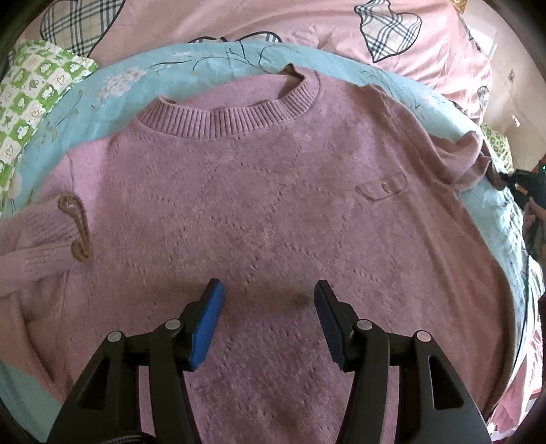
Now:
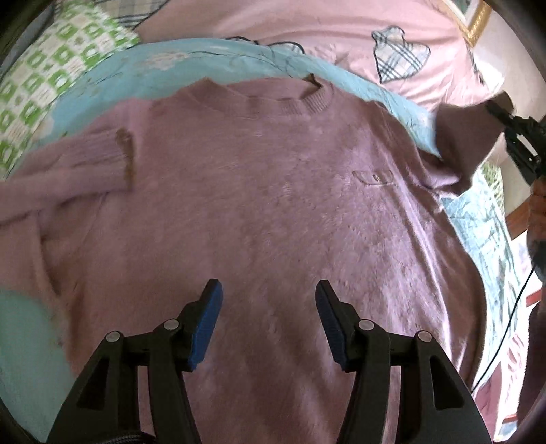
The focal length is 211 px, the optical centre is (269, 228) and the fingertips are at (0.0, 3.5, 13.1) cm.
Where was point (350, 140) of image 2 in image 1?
[348, 142]
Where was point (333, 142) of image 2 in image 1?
[327, 149]
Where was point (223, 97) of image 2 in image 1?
[181, 118]
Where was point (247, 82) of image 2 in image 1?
[208, 92]
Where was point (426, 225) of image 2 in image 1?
[448, 234]
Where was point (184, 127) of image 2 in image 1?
[138, 168]
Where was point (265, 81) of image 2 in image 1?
[232, 85]
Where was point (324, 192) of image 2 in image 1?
[320, 227]
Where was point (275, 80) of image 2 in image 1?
[245, 81]
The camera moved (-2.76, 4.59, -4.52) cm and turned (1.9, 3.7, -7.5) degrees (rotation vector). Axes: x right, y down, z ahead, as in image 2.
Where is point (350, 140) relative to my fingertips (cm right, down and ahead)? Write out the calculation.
Match in image 1: (348, 142)
Lens distortion: too large to triangulate
Depth ≈ 26.2 cm
Right of the camera ≈ 11.3 cm
Down from the camera ≈ -12.2 cm
From the fingertips = (right, down, depth) - fingertips = (11.3, -12.2, 26.2) - (0.0, 3.5, 13.1) = (11.3, -15.7, 13.1) cm
Would closing now pinch that exact spot? no
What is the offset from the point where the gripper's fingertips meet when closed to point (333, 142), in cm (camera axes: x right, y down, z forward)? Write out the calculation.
Match in image 1: (327, 149)
Lens distortion: too large to triangulate
Depth ≈ 25.1 cm
Right of the camera ≈ 8.4 cm
Down from the camera ≈ -11.2 cm
From the fingertips = (right, down, depth) - fingertips = (8.4, -11.2, 25.1) - (0.0, 3.5, 13.1) = (8.4, -14.7, 12.0) cm
Would closing now pinch that exact spot? no
